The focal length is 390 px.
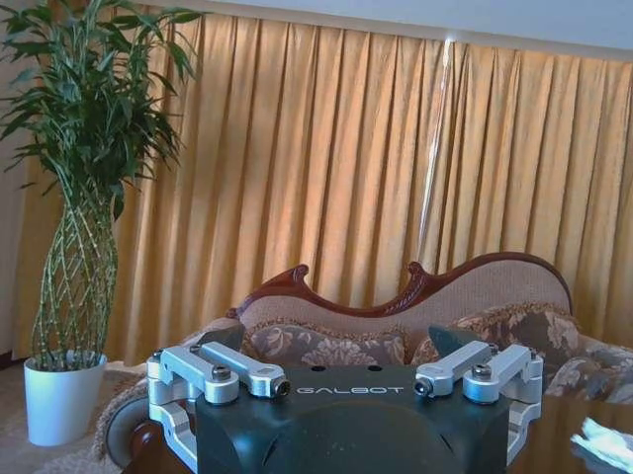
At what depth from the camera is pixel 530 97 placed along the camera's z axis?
249.4 centimetres

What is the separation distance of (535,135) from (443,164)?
639 millimetres

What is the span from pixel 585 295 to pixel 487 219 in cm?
81.3

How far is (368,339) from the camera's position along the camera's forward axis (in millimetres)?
1731

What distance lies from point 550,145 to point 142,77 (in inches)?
96.01

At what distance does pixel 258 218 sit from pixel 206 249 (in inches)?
15.44

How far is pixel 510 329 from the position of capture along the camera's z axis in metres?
1.666

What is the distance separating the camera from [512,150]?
2.507 m

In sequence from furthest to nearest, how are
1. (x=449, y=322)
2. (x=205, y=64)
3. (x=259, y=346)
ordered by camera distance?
(x=205, y=64), (x=449, y=322), (x=259, y=346)

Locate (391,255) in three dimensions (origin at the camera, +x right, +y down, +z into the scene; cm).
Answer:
(46.4, 8.6, 245.9)

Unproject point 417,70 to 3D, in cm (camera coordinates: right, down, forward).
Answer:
(63.3, -108.2, 244.7)

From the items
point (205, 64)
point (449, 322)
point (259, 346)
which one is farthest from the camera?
point (205, 64)

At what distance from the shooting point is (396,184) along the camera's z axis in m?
2.461

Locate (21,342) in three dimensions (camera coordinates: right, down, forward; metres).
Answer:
(-1.892, 0.644, 2.467)

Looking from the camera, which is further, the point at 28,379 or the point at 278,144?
the point at 278,144

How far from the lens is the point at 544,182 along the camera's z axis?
250.4 cm

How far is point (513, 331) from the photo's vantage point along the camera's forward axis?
1662 mm

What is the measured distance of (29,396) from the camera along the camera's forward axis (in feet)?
5.610

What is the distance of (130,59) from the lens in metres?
1.789

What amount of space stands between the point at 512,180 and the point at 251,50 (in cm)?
186.7

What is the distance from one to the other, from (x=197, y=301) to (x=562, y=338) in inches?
79.48

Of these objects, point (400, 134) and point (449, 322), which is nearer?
point (449, 322)

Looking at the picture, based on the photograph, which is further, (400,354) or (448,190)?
(448,190)
